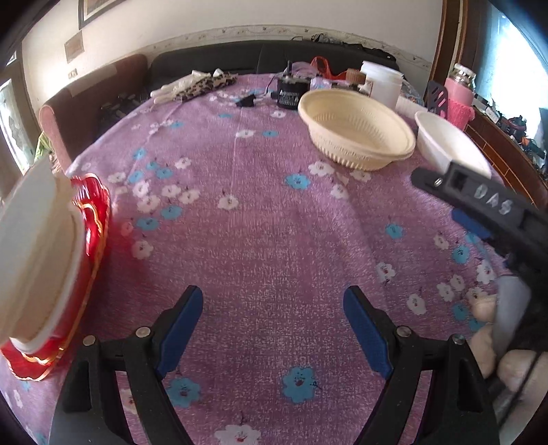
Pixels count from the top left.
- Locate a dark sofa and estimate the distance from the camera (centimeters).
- 223,61, 101.0 cm
